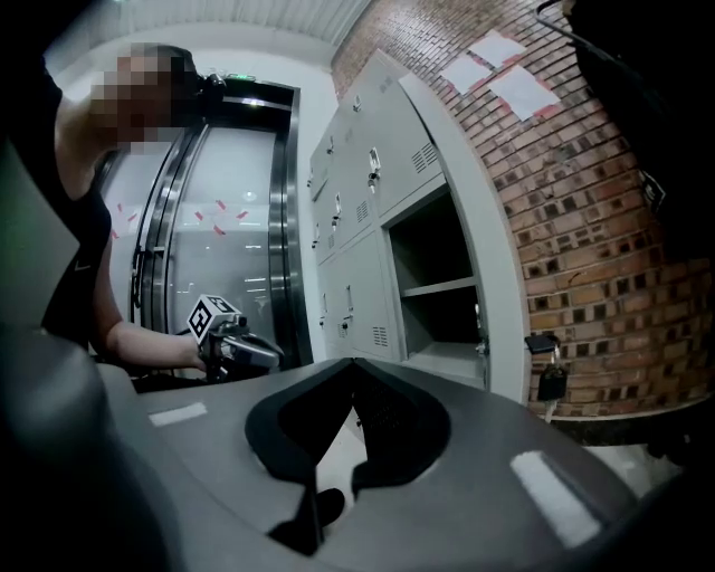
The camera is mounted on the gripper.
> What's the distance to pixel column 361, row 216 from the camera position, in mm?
around 615 mm
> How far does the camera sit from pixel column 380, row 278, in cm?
around 54.4 cm
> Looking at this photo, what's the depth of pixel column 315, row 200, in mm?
around 984 mm
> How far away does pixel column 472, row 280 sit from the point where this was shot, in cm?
around 34.4 cm
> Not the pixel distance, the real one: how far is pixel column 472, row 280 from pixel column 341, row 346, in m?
around 0.645 m
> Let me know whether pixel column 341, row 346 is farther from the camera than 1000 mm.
no
